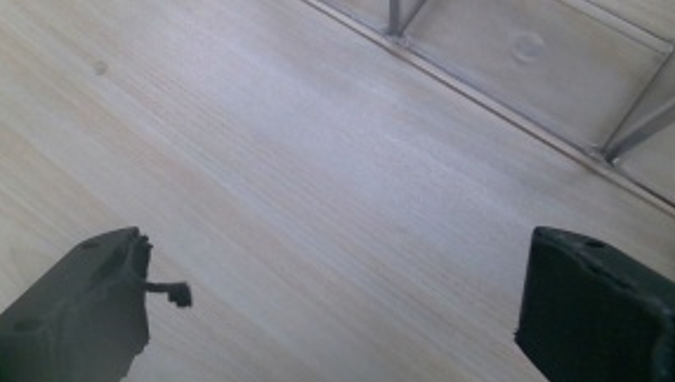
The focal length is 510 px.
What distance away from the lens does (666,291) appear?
75mm

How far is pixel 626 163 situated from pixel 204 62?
0.153 m

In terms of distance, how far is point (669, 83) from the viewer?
17.9 cm

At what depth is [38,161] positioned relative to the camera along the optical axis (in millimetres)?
200

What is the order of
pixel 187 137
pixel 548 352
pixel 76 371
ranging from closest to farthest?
pixel 76 371 < pixel 548 352 < pixel 187 137

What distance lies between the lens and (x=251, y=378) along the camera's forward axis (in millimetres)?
173

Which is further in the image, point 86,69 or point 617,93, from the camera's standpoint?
point 86,69

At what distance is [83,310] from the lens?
68 mm

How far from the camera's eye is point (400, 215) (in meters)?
0.180

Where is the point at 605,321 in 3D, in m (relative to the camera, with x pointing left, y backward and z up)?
(-0.039, -0.078, -0.019)

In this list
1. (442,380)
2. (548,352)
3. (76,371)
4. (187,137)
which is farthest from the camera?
(187,137)

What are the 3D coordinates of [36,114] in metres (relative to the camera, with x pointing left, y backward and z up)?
(0.126, -0.205, 0.032)

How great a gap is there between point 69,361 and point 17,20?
0.208 m

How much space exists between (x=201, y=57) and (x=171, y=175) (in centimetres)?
4.8

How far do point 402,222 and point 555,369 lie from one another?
0.308ft

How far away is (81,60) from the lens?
207 millimetres

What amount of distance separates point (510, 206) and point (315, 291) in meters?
0.071

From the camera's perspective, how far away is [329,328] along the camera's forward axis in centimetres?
17.4

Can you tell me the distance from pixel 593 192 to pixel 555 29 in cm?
5.8

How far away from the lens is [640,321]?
0.072 m

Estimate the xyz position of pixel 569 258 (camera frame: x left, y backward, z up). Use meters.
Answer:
(-0.037, -0.085, -0.011)

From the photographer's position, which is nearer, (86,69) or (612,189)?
(612,189)
